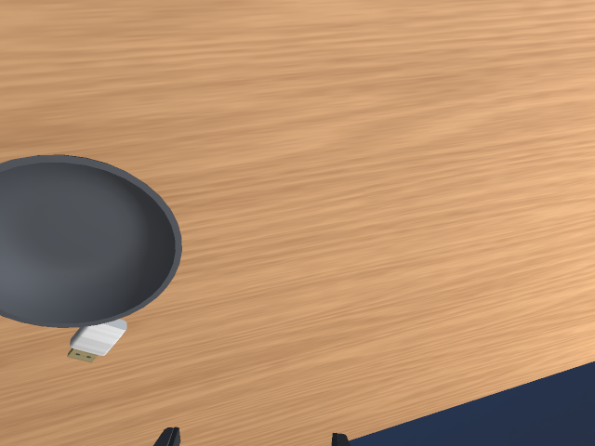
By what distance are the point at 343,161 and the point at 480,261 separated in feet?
0.507

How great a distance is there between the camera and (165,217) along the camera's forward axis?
0.186 metres

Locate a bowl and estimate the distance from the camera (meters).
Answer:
(81, 242), 0.198 meters

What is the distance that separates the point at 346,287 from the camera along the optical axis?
28.1cm

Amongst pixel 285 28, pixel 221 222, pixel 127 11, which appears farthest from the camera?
pixel 221 222

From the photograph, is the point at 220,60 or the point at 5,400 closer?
the point at 220,60

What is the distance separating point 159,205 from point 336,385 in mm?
240

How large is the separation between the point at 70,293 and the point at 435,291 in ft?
0.796

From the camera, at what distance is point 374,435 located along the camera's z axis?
2180mm

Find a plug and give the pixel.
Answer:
(96, 340)

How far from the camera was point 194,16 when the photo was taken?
162mm

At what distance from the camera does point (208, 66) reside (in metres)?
0.174

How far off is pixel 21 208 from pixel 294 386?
0.234m

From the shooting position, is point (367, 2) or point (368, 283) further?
point (368, 283)

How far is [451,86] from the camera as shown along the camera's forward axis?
21.5cm

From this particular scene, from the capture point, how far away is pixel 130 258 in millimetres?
210

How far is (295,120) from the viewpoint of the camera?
7.86 inches

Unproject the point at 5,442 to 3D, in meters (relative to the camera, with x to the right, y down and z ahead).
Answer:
(-0.188, 0.141, 0.267)

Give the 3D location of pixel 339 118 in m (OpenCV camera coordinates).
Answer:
(0.021, -0.052, 0.206)
